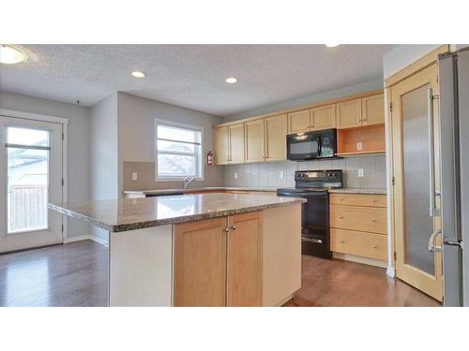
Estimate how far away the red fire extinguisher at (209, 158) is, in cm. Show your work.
Endpoints: (209, 150), (209, 165)
Real size ≈ 29.1 cm
Size in pixels = 165 - 150 = 15 px
Focal length ≈ 250 px
Depth = focal length * real size / size in pixels = 250 * 29.1 / 15 = 485.0 cm
